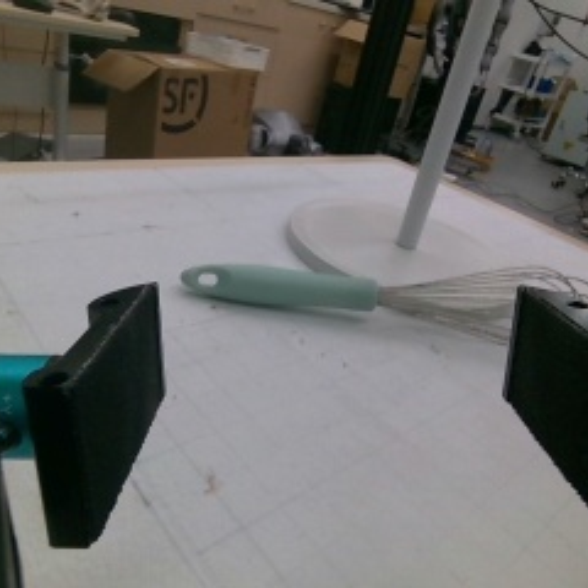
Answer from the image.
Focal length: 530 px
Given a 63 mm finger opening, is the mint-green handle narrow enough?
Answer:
yes
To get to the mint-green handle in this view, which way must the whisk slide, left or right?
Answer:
left
